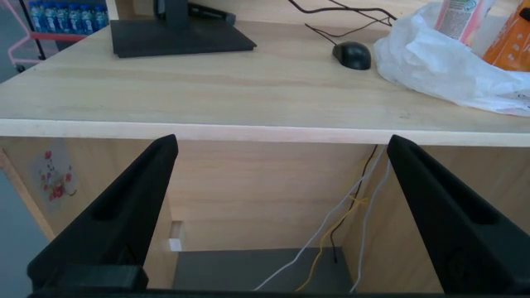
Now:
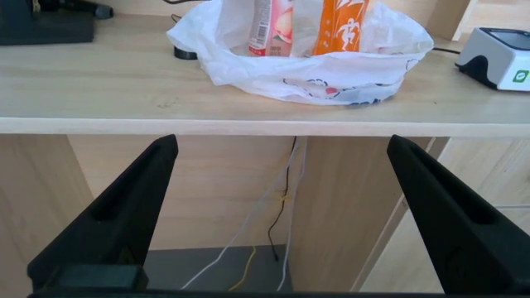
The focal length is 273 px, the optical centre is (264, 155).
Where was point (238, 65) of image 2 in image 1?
[504, 82]
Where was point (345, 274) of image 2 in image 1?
hidden
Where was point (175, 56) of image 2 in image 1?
[345, 66]
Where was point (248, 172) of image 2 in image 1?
[324, 175]
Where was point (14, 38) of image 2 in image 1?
[192, 47]
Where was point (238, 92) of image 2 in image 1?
[449, 104]
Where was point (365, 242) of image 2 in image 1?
hidden
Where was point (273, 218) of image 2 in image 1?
[338, 220]
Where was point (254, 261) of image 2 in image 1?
[317, 262]
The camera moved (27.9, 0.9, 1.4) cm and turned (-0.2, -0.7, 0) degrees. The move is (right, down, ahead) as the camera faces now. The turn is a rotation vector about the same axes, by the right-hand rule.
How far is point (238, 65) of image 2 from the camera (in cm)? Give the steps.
Same point in image 1: (504, 82)
Lens distortion: small
Without the rotation = (504, 82) rotated by (0.2, 0.7, 0) degrees = (510, 80)
Disparity in x = 510 − 238 = 272 px
Pixels from centre = 510 − 264 = 246 px
Depth = (focal length × move right − pixels from centre × move ahead) / disparity = (273 × 27.9 − 246 × 1.4) / 272 = (7616.7 − 344.4) / 272 = 7272.3 / 272 = 26.7 cm
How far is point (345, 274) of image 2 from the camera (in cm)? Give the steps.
Same point in image 1: hidden, so can't triangulate
Estimated depth ≈ 60.7 cm
